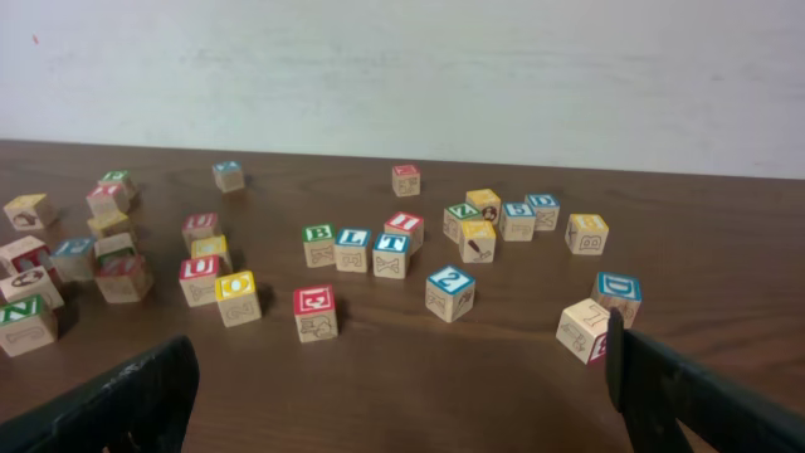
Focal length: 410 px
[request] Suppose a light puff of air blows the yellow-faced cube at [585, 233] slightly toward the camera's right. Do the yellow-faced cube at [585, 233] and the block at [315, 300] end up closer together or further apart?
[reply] further apart
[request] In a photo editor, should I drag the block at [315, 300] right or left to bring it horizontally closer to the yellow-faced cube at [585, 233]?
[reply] right
